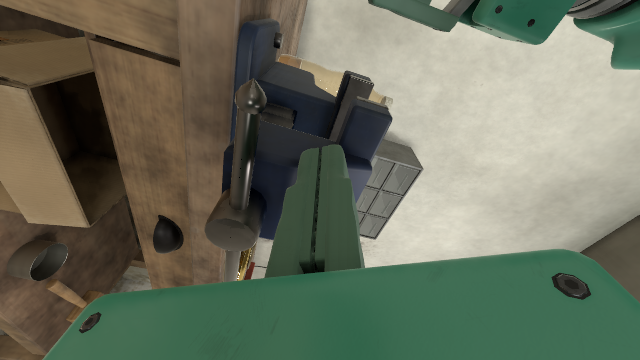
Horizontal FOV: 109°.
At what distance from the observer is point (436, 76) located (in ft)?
2.555

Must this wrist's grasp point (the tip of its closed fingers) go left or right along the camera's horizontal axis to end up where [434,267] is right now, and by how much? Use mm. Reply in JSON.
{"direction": "right", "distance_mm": 18}

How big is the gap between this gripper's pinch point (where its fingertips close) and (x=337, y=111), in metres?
0.106

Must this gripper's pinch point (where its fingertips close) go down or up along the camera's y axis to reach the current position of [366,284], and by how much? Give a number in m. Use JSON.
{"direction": "down", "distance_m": 0.040}

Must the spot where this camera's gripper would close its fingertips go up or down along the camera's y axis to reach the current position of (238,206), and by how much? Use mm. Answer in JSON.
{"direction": "down", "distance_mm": 34}

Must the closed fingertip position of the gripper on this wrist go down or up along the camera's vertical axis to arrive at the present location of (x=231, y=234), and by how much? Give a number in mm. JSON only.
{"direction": "down", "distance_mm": 50}

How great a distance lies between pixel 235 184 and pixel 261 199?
30 millimetres

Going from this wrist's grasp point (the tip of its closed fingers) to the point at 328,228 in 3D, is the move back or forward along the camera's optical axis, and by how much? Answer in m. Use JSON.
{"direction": "back", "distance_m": 0.070}

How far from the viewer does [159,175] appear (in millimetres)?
354

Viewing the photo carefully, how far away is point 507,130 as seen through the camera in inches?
34.70

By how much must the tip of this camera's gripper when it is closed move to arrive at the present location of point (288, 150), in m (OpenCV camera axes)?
(-0.023, 0.002, 0.000)

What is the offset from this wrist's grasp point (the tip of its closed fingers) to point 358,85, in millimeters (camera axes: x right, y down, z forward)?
(32, -68, 72)

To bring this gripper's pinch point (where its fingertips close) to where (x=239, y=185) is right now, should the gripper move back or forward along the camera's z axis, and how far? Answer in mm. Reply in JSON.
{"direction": "back", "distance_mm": 29}

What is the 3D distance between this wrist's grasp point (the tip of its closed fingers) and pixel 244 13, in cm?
14.6

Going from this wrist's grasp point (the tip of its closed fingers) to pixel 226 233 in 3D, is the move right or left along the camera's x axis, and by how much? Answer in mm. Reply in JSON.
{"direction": "left", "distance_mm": 55}

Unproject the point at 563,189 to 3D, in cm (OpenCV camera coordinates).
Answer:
(108.4, 4.2, 103.4)

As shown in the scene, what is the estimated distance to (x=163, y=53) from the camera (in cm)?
24.4

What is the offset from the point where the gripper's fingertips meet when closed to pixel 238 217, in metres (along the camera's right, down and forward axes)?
(-0.047, 0.040, -0.022)

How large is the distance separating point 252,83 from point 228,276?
13.6 centimetres
